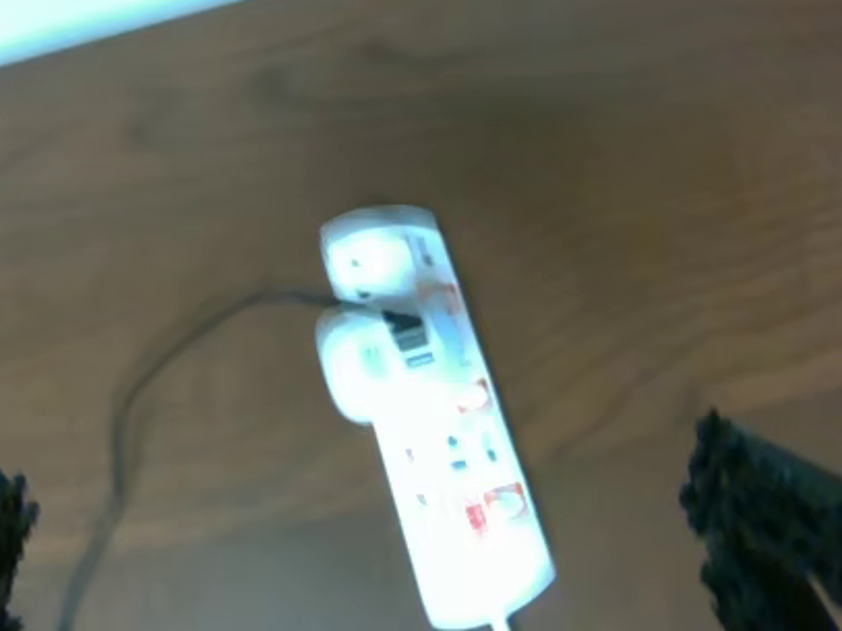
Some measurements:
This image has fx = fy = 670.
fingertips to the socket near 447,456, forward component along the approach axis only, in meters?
approximately 0.20 m

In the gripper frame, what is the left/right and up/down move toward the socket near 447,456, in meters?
right: 0.06 m, down: 0.17 m

